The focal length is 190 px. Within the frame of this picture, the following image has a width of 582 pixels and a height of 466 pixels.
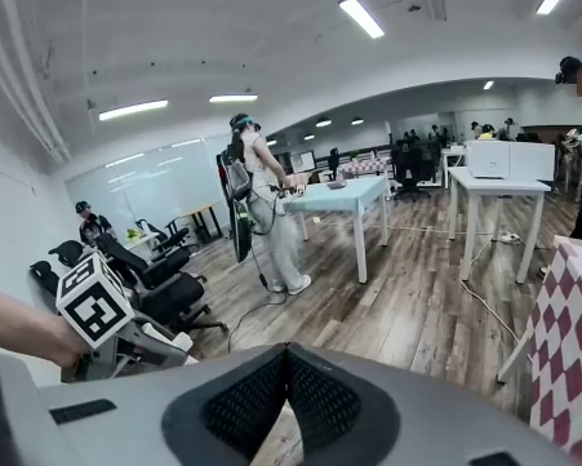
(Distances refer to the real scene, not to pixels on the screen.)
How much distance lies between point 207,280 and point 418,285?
2.351 meters

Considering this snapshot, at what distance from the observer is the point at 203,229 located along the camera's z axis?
417.5cm

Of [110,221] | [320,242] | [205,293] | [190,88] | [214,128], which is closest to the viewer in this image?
[205,293]

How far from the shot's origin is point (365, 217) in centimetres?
292.7

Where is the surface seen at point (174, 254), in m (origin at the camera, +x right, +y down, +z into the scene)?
(-1.289, 0.228, 1.968)

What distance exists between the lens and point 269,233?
4.896 feet

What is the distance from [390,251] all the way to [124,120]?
531.7 cm

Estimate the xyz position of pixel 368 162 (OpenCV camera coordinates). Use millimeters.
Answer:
(1397, -1300, 3351)

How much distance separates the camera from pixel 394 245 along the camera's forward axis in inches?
77.73

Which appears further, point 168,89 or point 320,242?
point 168,89

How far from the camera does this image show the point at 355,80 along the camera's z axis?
345.4 cm

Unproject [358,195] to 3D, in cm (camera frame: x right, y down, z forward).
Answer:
(45.8, -26.0, 130.0)

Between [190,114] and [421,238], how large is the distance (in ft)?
16.893

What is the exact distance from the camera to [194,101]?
12.959 feet

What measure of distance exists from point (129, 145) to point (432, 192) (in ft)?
20.116

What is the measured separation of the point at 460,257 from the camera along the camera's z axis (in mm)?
1459

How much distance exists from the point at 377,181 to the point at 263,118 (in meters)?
4.656

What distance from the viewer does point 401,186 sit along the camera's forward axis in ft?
11.314

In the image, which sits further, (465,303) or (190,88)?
(190,88)

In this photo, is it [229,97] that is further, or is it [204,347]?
[229,97]

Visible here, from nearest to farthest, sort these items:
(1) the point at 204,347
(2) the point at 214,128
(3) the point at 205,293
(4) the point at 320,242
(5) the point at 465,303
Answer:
1. (5) the point at 465,303
2. (1) the point at 204,347
3. (3) the point at 205,293
4. (4) the point at 320,242
5. (2) the point at 214,128

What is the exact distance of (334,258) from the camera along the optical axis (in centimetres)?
206.7

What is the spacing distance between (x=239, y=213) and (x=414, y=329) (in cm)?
136.2
